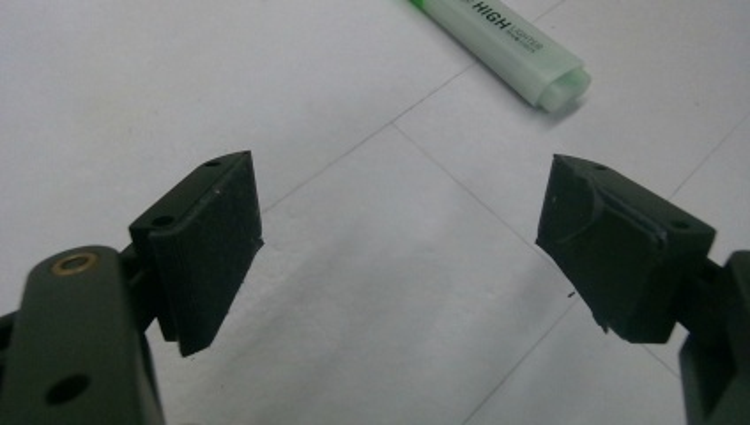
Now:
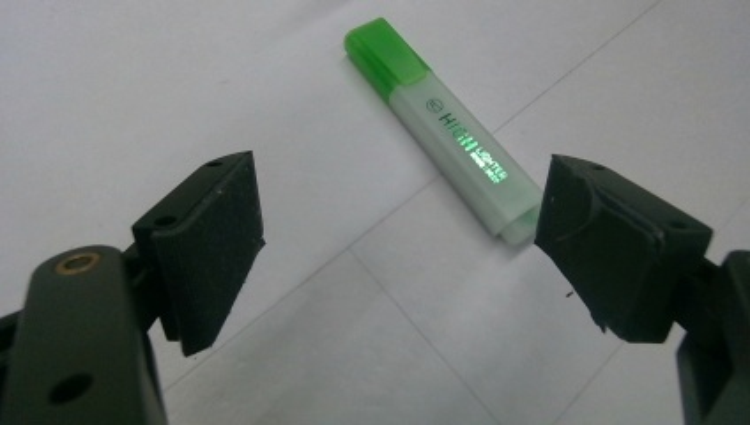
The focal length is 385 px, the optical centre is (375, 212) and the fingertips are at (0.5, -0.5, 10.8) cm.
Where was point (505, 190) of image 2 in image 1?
[541, 57]
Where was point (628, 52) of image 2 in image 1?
out of view
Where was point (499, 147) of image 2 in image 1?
[533, 28]
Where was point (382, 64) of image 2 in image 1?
out of view
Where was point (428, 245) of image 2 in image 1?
[468, 118]
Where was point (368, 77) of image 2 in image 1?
out of view
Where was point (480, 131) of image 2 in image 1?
[512, 15]
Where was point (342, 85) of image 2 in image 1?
out of view
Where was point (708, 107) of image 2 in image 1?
out of view
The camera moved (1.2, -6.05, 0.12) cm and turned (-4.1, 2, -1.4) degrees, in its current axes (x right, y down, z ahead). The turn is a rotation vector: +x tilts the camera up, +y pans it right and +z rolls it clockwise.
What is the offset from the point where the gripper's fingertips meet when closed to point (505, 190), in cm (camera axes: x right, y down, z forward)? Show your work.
Match in image 1: (541, 57)
Lens distortion: small
Corrected for the turn = (541, 57) rotated by (4.1, -2, 1.4) degrees = (534, 31)
Disparity in y = 31 - 190 = -159 px
Pixels from centre = 31 - 212 = -181 px
Depth = (focal length * move down - pixels from centre * move ahead) / disparity = (385 * (-6.05) - (-181) * 0.12) / (-159) = (-2329.25 - (-21.72)) / (-159) = -2307.53 / (-159) = 14.5 cm
Right of the camera = (x - centre x) * depth / focal length = (505 - 375) * 14.5 / 385 = 4.9 cm
Down from the camera = (y - centre y) * depth / focal length = (190 - 212) * 14.5 / 385 = -0.8 cm
Offset = (right, down, depth) - fingertips = (4.9, -0.8, 14.5) - (0.5, -0.5, 10.8) = (4.4, -0.3, 3.7) cm
Between the fingers? no
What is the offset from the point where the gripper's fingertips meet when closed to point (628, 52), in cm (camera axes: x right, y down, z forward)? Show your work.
Match in image 1: out of view, so can't triangulate
Estimated depth ~ 19.1 cm
Right of the camera ~ 12.7 cm
Down from the camera ~ -8.1 cm
Offset = (right, down, depth) - fingertips = (12.7, -8.1, 19.1) - (0.5, -0.5, 10.8) = (12.2, -7.6, 8.3) cm
Between the fingers? no
